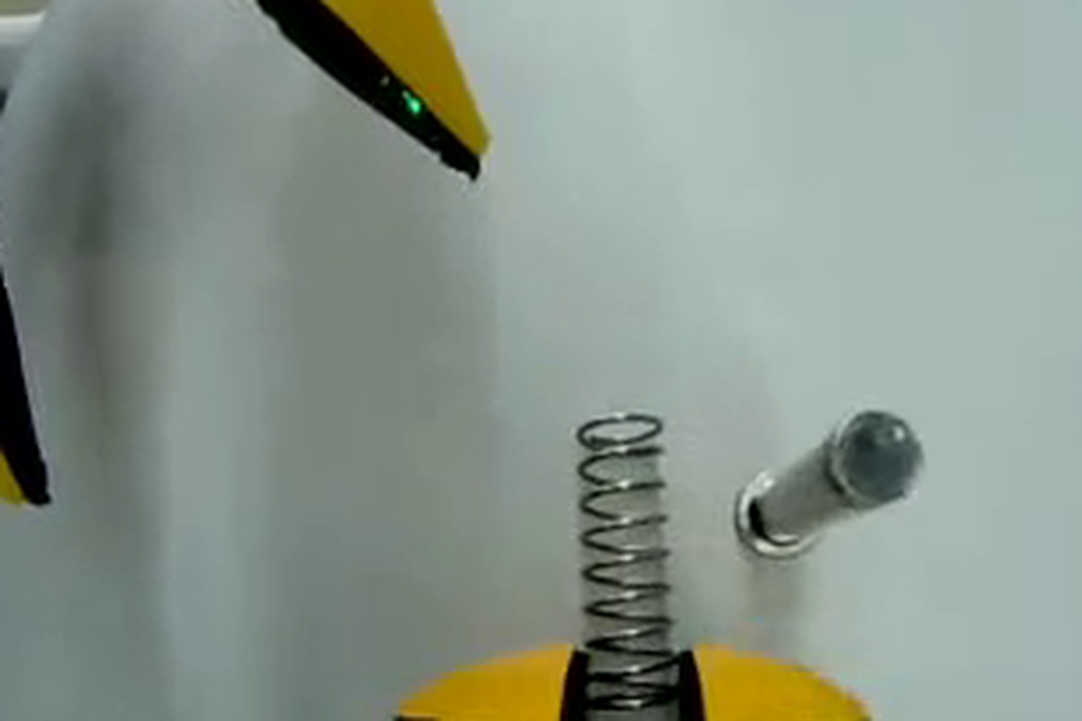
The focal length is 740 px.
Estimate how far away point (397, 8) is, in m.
0.098
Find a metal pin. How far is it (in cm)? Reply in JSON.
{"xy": [870, 463], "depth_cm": 8.0}
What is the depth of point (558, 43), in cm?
17.9
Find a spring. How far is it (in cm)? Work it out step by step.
Pixel: (628, 526)
Opposite edges: (584, 564), (668, 559)
Span in the image = √((668 - 584)² + (564 - 559)²) = 84 px
True span ≈ 1.5 cm
Distance from the camera = focal length × true span / span in the image = 740 × 1.5 / 84 = 13.2 cm
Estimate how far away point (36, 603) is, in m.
0.118
